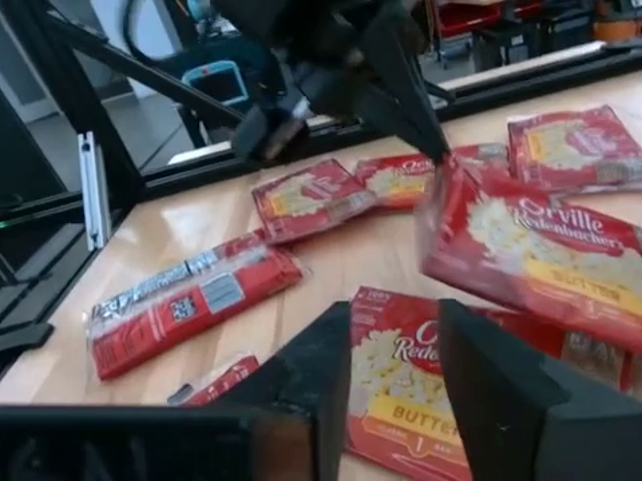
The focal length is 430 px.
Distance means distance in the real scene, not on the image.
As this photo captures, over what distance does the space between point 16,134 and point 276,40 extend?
10.378 ft

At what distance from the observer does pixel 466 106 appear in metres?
0.53

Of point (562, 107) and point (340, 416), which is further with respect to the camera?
point (562, 107)

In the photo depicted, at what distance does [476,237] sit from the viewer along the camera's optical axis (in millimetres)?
192

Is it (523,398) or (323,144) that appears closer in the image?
(523,398)

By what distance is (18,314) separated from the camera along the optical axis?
7.033ft

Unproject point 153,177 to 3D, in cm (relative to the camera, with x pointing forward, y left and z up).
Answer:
(61.3, 23.1, 8.8)

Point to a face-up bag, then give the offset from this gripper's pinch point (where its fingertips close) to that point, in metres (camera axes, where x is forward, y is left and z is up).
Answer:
[409, 388], offset (0.106, -0.027, -0.055)

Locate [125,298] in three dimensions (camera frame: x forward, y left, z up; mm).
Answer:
(366, 160, -48)

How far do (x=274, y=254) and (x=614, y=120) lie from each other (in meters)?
0.34

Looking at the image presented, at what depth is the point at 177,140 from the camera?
356.1 cm

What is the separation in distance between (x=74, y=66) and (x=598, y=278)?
1.837ft

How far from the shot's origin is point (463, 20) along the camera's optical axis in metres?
2.98

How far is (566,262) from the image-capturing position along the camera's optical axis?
0.19 meters

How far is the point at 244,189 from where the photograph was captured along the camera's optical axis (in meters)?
0.53

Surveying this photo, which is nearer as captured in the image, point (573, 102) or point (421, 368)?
point (421, 368)

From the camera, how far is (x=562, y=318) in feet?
0.57

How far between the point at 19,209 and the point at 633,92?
807 mm
